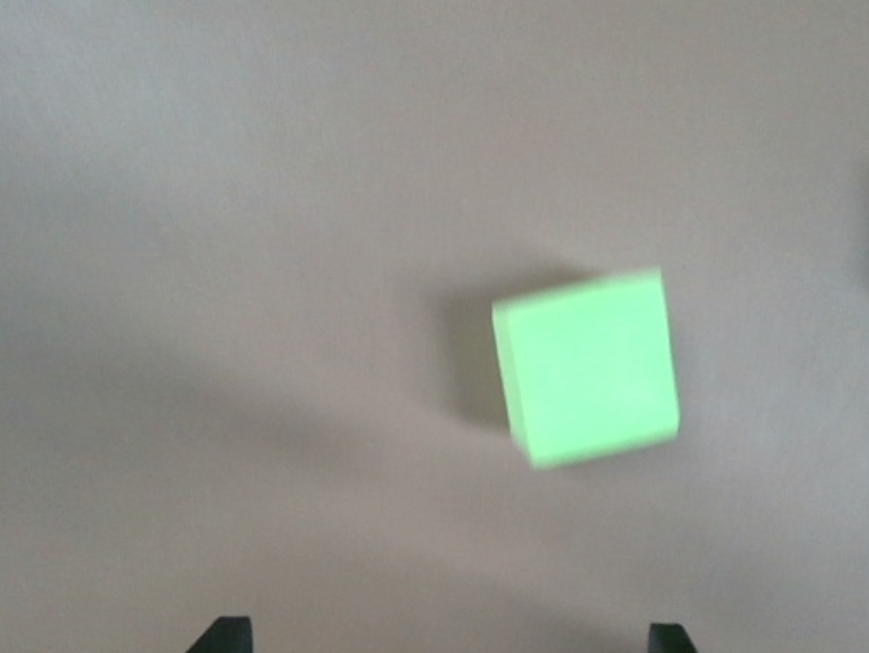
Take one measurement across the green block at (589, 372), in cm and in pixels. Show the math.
Physical size ≈ 6.4 cm
Opposite edges: (573, 285), (605, 455)
Size in the image = sqrt((605 - 573)^2 + (455 - 285)^2) = 173 px
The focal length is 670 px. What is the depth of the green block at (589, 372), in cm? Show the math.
Depth = focal length * physical size / size in the image = 670 * 6.4 / 173 = 24.8 cm
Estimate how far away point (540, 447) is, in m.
0.250
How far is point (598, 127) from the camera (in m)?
0.295
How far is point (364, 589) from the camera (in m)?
0.314
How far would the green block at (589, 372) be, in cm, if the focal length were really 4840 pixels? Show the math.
Depth = focal length * physical size / size in the image = 4840 * 6.4 / 173 = 179.1 cm
